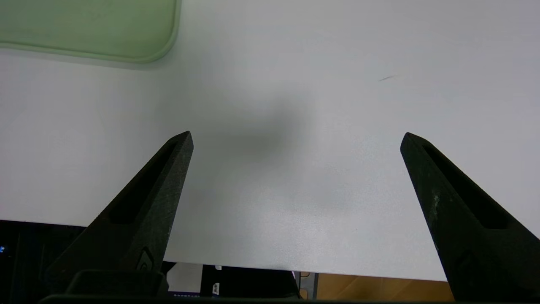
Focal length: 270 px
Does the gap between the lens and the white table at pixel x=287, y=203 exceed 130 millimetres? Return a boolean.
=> True
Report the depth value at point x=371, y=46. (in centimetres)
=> Roughly 26 centimetres from the viewpoint.
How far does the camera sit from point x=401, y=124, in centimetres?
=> That's 26 centimetres.
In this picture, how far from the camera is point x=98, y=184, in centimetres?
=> Maybe 23 centimetres.
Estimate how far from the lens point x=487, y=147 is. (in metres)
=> Somewhere near 0.26 metres.
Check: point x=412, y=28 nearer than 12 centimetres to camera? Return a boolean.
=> False
